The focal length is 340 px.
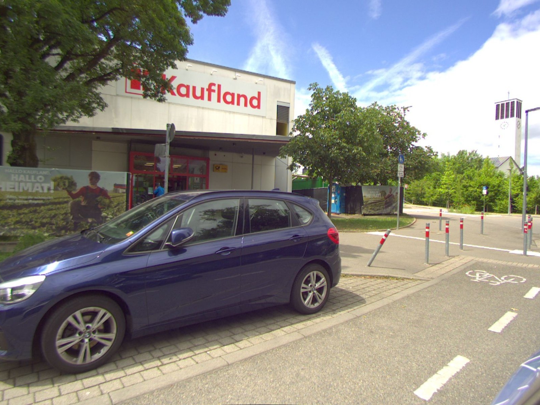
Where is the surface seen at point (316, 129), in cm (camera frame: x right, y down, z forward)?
(227, -350, 1658)

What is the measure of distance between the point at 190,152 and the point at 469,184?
1514 inches

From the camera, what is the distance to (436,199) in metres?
49.0

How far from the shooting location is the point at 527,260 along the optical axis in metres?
8.40

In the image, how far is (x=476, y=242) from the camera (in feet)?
37.2

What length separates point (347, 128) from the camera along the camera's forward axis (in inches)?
615

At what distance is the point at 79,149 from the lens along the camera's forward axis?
810 inches

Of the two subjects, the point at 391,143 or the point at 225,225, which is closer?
the point at 225,225

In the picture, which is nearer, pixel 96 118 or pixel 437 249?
pixel 437 249

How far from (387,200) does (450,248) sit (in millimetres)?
13743

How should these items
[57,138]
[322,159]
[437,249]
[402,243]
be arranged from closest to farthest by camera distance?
[437,249] → [402,243] → [322,159] → [57,138]

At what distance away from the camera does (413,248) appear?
32.1 ft

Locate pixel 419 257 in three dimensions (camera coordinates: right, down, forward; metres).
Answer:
(3.68, 1.31, 8.39)

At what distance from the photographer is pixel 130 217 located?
4.41m

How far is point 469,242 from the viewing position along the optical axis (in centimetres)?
1114

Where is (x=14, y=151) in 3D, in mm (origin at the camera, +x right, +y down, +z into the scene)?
(-10311, -1999, 13238)

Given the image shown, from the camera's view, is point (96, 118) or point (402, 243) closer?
point (402, 243)

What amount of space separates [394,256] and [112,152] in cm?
1907

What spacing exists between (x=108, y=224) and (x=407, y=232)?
12.0 m

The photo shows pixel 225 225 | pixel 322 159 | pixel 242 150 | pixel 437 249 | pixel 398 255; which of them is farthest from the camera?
pixel 242 150

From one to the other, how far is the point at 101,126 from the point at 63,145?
2.46 m

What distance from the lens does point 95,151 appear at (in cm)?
2094

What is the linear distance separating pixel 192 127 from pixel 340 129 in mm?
12291
